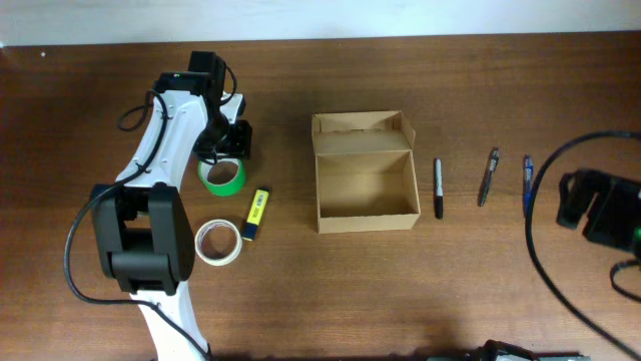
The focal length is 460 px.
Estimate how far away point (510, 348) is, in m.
0.700
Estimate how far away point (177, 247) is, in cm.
51.6
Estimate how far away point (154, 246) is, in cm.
51.4
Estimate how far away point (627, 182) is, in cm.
44.8
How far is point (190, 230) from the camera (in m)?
0.560
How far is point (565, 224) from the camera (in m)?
0.488
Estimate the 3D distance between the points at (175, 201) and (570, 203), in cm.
42.0
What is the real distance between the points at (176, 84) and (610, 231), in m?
0.555
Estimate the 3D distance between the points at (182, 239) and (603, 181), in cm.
45.4
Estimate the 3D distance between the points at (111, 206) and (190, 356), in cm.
27.3
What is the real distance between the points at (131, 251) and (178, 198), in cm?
8.6
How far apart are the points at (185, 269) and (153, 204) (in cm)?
9.7
